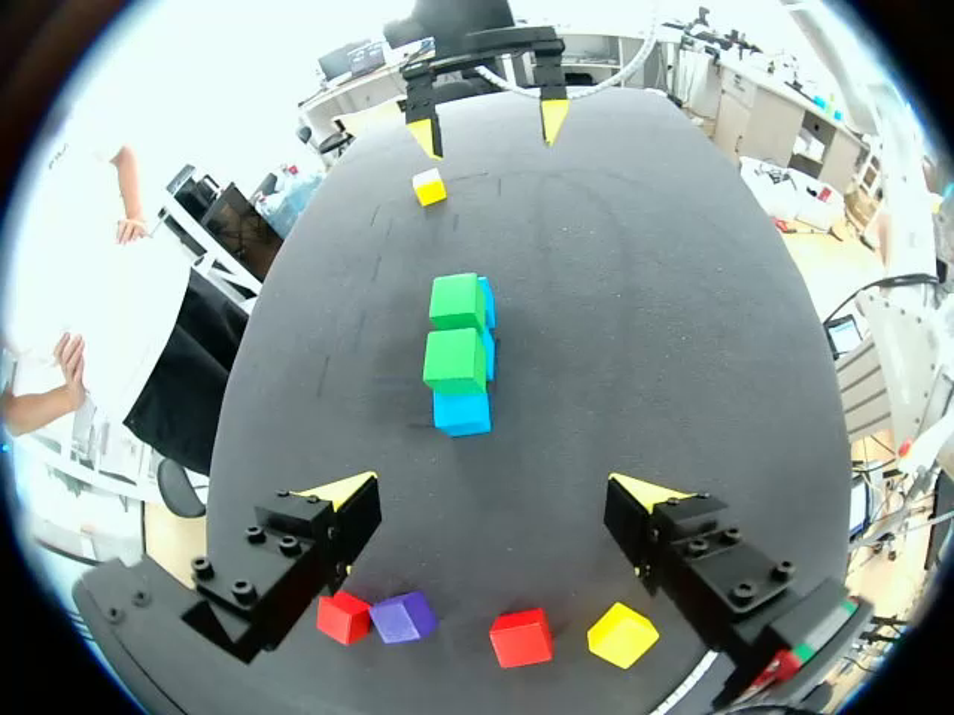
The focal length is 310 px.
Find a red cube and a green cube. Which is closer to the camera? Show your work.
Red cube: pixel (515, 632), depth ~ 13.1 cm
Green cube: pixel (455, 358), depth ~ 17.5 cm
Compare the depths: 13.1 < 17.5
Answer: red cube
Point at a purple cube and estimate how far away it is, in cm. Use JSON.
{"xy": [403, 618], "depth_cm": 14.2}
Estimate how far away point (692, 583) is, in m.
0.044
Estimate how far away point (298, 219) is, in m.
0.415
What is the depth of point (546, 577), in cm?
16.5
